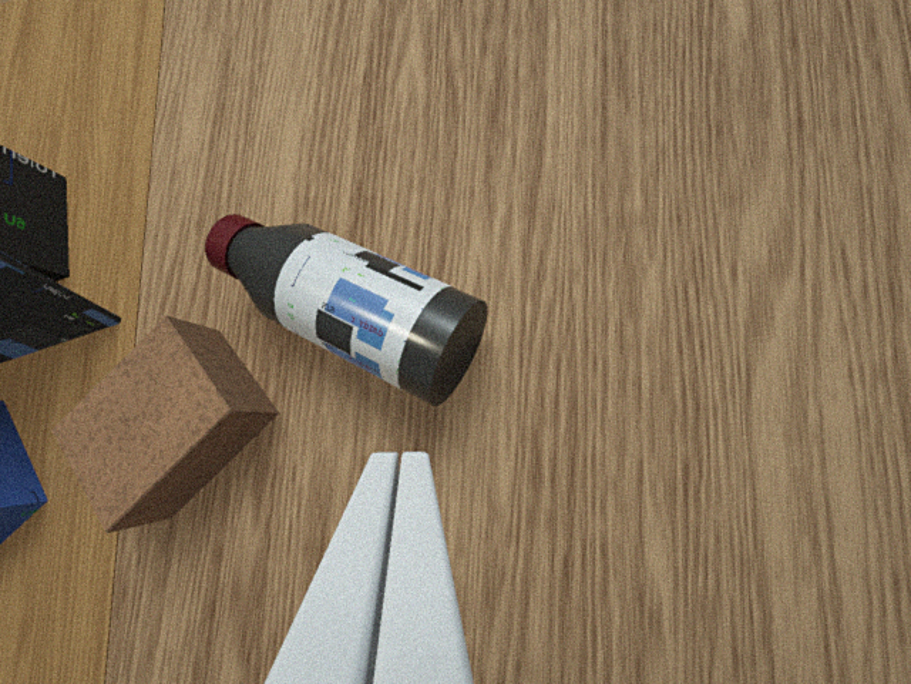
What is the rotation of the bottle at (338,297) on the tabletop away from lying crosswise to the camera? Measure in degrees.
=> 27°.
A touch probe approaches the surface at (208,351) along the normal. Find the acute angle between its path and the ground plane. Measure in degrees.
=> 0°.
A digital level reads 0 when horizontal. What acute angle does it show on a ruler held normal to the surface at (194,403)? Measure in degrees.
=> 90°.
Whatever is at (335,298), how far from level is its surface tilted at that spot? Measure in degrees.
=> 7°.
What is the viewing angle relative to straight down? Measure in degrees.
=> 17°.
